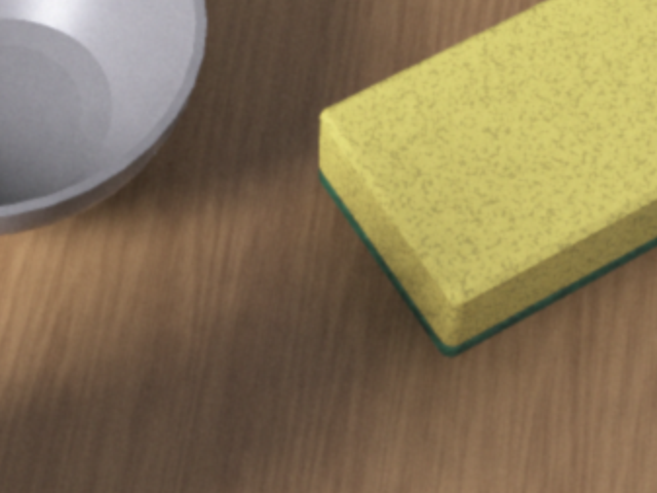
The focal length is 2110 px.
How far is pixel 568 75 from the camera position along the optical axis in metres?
0.58

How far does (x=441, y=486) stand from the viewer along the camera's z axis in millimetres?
557

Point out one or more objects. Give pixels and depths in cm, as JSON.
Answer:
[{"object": "sponge", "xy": [541, 154], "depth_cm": 56.8}]

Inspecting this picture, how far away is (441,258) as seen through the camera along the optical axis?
0.55 meters

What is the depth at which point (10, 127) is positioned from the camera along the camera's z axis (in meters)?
0.60

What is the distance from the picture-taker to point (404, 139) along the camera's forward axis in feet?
1.87

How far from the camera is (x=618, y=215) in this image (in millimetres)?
561

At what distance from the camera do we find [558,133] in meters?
0.57

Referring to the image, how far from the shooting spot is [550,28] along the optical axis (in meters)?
0.59
